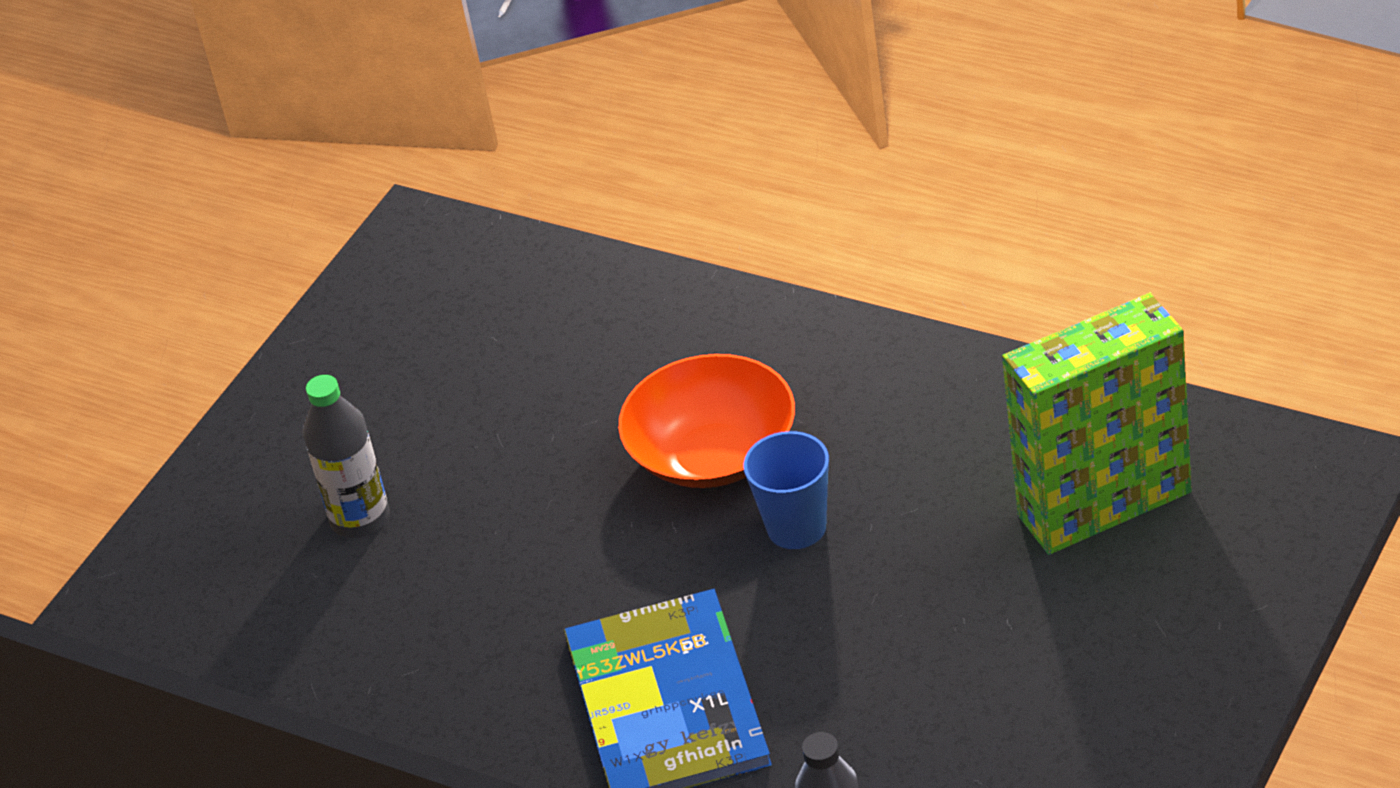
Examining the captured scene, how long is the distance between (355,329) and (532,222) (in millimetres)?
231

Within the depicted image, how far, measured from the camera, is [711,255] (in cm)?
472.6

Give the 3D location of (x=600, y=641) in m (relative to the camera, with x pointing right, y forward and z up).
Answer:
(-0.093, 3.193, -0.231)

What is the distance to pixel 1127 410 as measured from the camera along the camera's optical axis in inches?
123.65

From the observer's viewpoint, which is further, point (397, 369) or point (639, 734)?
point (397, 369)

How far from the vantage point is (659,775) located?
3067 mm

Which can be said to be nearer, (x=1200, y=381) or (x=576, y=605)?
(x=576, y=605)

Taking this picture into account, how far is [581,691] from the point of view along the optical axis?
3.168 metres

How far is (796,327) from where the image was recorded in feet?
11.454

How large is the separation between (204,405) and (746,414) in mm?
1440

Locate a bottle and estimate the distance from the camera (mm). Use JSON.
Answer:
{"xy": [343, 461], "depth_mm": 3286}

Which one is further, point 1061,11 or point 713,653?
point 1061,11

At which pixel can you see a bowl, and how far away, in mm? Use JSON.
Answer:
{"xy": [704, 418], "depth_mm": 3406}

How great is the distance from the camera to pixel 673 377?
11.166 feet

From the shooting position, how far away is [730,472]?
10.764 feet

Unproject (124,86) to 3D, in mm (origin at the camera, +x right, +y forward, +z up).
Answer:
(-871, 5182, 465)

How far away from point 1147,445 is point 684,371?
1.609ft

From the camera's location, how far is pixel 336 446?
327.2cm

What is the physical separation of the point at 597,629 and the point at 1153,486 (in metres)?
0.540
